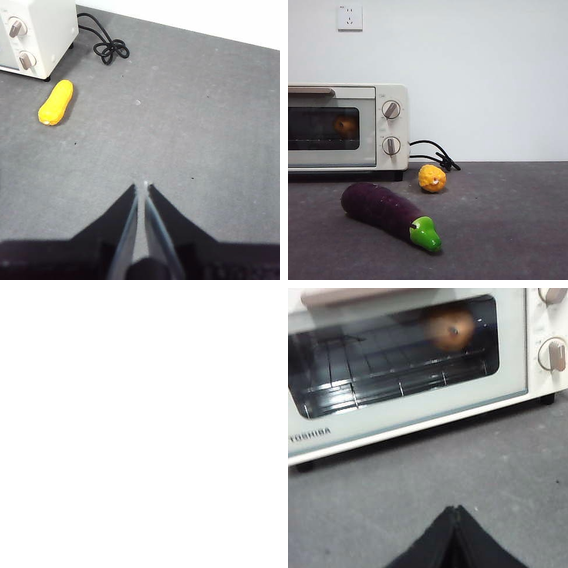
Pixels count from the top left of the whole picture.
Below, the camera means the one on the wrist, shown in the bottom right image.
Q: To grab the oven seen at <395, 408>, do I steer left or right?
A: For the oven seen at <395, 408>, it's left.
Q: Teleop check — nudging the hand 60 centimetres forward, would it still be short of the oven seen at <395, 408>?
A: No.
